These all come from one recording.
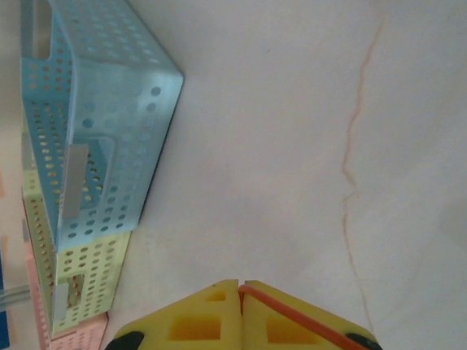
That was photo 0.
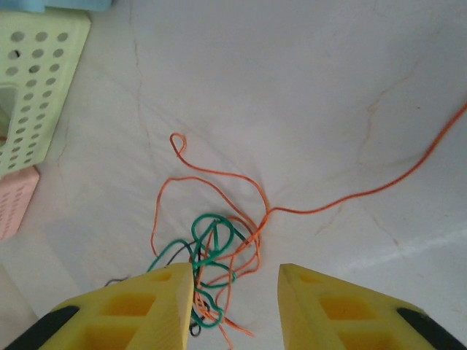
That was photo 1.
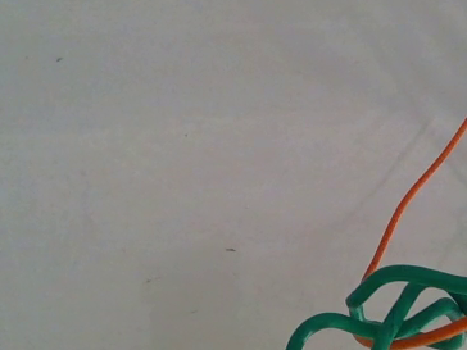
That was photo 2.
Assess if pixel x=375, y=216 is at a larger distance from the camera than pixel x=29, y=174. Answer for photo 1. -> no
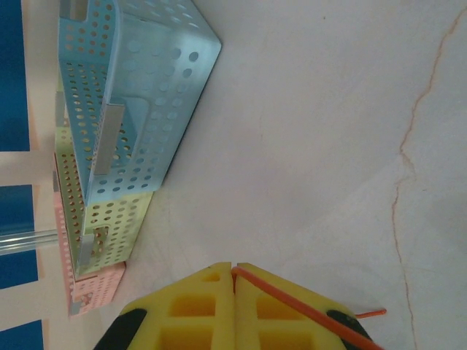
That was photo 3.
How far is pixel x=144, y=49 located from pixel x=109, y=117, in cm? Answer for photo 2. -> Close to 2.5 cm.
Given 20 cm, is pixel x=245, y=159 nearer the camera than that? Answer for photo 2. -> yes
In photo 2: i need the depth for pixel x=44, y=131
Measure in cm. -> Estimated at 16.0 cm.
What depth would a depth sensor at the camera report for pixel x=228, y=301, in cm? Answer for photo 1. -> Somewhere near 24.7 cm.
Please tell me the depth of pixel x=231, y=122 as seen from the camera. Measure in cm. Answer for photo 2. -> Around 16.5 cm.
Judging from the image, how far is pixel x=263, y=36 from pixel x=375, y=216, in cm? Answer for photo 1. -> ~11.8 cm
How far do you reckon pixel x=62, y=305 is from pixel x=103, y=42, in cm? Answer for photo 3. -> Looks like 74.4 cm.
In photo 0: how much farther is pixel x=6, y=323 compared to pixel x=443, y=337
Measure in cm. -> Pixel x=6, y=323 is farther by 71.3 cm.
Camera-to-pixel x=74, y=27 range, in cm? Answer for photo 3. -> Approximately 41.0 cm.
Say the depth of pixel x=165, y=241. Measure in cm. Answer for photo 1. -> Approximately 26.5 cm.
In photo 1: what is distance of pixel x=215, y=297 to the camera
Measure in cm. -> Maybe 25.5 cm.
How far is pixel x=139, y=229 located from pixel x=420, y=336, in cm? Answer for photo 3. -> They're about 36.7 cm apart.
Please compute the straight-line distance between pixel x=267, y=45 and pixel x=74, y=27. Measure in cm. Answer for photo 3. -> About 35.9 cm.
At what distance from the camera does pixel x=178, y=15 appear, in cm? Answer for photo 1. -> Pixel x=178, y=15 sits about 18.0 cm away.
